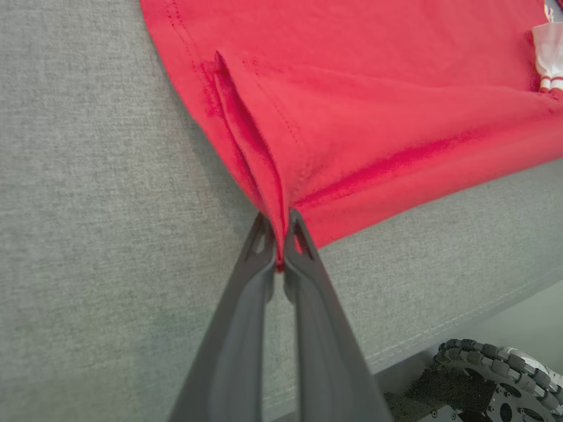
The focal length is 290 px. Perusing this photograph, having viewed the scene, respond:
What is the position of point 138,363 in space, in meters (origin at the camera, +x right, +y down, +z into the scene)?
(-0.055, 0.059, 0.109)

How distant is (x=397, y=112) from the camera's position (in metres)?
0.162

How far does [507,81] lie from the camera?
231 millimetres

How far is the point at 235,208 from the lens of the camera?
0.423 ft

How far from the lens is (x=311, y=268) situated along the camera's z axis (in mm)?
81

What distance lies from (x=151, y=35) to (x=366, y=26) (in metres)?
0.137

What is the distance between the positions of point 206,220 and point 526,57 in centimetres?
32.3

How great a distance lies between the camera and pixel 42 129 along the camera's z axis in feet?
0.344

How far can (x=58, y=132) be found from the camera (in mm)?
107

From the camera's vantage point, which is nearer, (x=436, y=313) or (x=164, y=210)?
(x=164, y=210)

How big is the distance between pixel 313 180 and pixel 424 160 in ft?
0.264

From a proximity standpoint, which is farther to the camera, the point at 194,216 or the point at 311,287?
the point at 194,216

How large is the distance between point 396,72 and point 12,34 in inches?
8.14

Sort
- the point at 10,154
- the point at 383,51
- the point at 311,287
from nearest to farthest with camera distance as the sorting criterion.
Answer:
the point at 311,287 < the point at 10,154 < the point at 383,51

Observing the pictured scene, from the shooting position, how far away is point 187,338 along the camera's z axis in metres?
0.116

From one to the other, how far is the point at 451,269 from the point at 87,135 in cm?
20.6

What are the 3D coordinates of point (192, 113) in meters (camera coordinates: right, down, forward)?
(-0.040, -0.044, 0.125)

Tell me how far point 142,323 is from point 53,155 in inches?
2.94

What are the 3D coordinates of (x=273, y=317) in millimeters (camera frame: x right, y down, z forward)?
(-4, 48, 129)

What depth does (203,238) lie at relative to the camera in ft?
0.400

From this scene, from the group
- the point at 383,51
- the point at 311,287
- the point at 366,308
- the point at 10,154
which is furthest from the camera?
the point at 383,51

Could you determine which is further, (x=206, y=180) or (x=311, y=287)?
(x=206, y=180)

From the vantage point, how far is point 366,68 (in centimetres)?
17.8
